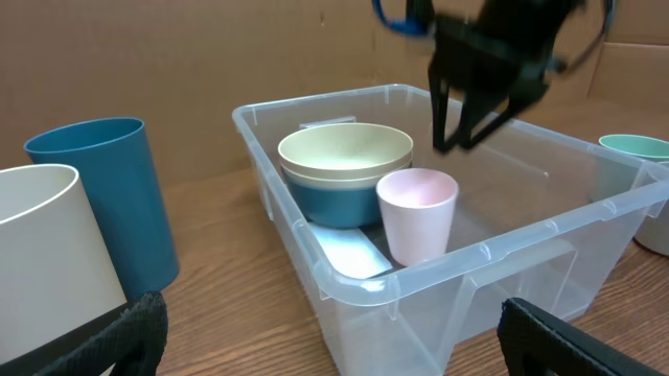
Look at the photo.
Between the spot at 184,325 and the spot at 418,162, the one that lies farther from the camera is the spot at 418,162.
The distance from the camera to the spot at 213,243 is 0.422 m.
Measured from the camera, the spot at 59,140 is 0.309 m away.
In camera coordinates, the spot at 579,126 has a depth of 0.723 m.
The z-distance from the camera to the spot at 619,164 is 0.273 m.
The camera sees the spot at 623,279 at a depth of 0.335 m.
